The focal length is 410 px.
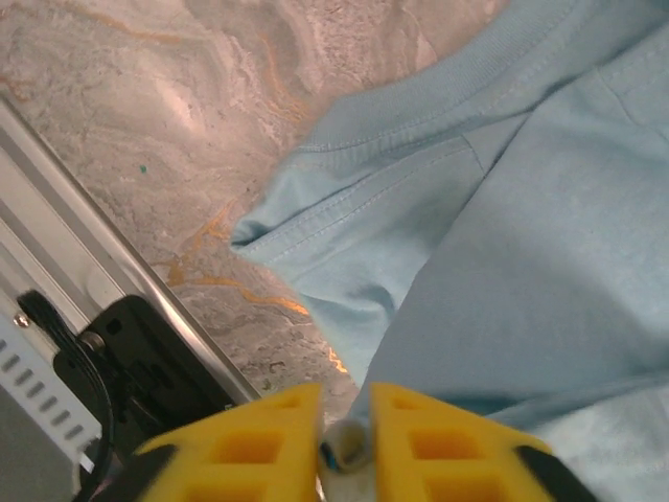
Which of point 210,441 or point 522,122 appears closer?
point 210,441

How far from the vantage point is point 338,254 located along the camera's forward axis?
0.168 metres

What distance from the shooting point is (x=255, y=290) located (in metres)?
0.195

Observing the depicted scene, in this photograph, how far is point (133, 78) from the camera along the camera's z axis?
0.181 m

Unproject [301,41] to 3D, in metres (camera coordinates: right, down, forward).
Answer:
(-0.015, -0.084, 0.164)

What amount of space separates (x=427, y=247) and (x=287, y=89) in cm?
8.7

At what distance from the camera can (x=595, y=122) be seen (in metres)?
0.148

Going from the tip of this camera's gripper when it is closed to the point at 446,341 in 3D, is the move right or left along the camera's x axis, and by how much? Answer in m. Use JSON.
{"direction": "right", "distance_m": 0.036}

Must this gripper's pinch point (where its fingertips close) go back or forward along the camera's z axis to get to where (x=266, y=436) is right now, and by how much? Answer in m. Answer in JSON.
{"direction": "back", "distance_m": 0.023}

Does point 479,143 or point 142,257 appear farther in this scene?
point 142,257

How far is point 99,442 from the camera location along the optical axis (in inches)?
9.28

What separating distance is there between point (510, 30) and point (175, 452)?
0.549 feet

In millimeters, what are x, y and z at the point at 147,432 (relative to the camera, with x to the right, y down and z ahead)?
(-106, 99, 224)

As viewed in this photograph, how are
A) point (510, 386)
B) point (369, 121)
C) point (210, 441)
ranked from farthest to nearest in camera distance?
point (369, 121)
point (510, 386)
point (210, 441)

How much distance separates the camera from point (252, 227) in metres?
0.167

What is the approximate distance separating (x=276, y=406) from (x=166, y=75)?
0.159 meters

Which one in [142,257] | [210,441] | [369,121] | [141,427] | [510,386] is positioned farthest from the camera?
[141,427]

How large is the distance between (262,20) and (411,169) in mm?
85

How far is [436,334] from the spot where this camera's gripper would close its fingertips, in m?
0.060

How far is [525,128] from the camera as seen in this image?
0.155 meters

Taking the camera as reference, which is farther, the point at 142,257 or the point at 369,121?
the point at 142,257

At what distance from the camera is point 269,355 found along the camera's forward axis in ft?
0.665

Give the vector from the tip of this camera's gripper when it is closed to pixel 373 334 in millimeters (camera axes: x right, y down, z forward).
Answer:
(14, 1, 89)

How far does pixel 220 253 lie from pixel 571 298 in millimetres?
148

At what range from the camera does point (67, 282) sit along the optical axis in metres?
0.217

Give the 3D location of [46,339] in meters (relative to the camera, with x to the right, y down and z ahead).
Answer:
(-0.164, 0.049, 0.226)

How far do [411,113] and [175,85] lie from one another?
0.103 meters
